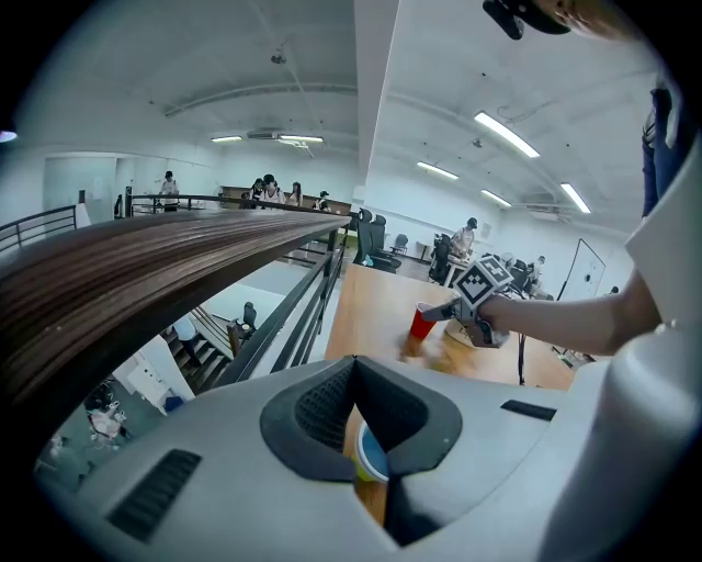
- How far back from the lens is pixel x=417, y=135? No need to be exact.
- 3.3 m.
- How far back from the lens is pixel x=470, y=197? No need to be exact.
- 4.8 m.
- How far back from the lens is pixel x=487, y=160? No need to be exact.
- 3.1 m.
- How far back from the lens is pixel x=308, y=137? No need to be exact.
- 3.6 m.
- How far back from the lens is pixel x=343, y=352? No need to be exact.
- 0.3 m.
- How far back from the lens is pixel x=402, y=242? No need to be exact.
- 5.6 m.
